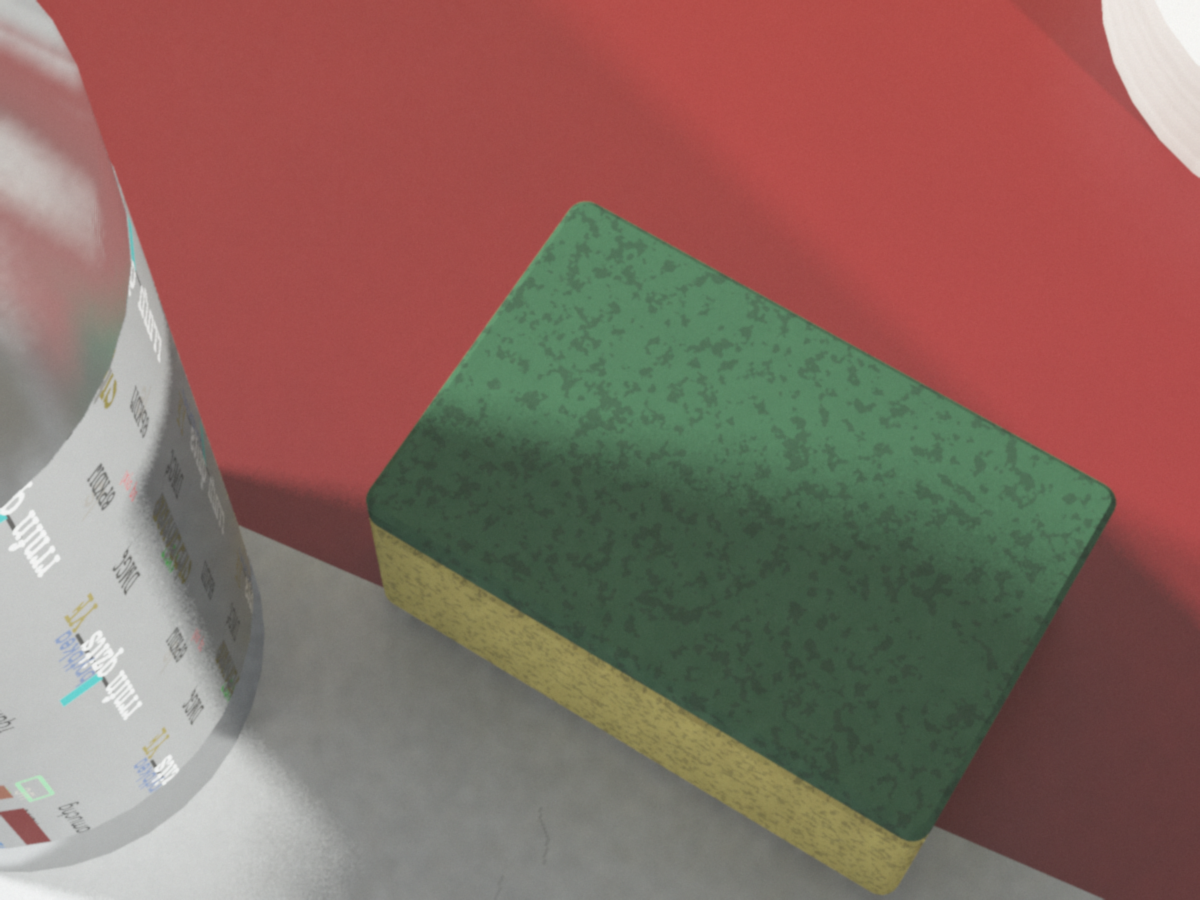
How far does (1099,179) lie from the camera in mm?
392

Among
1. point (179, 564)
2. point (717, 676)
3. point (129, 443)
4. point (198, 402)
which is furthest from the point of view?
point (198, 402)

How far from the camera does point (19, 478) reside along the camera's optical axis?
23.4 cm

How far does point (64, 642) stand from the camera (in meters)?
0.271

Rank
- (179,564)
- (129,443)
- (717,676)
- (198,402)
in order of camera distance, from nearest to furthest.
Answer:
(129,443) < (179,564) < (717,676) < (198,402)

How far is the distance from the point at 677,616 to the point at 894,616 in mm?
30

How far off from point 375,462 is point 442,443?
0.045m

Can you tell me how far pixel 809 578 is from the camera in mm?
320

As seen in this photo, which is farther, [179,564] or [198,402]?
[198,402]

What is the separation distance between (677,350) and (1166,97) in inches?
4.27

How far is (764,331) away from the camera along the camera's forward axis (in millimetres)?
335

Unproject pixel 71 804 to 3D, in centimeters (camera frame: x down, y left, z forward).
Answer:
(4.8, 7.2, 31.7)

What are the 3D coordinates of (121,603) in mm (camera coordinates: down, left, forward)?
(18, 57, 276)

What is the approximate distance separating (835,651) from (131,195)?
149 mm

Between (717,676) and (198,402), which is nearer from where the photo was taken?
(717,676)

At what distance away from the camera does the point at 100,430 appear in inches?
9.66

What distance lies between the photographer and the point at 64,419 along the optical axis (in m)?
0.235

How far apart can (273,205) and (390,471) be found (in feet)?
0.264

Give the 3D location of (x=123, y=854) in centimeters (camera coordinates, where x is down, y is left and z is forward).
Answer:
(6.0, 7.0, 34.3)

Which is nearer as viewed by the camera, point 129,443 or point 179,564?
point 129,443

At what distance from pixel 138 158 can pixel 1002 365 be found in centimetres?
14.8

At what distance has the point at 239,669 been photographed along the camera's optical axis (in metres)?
0.337

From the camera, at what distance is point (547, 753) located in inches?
13.80
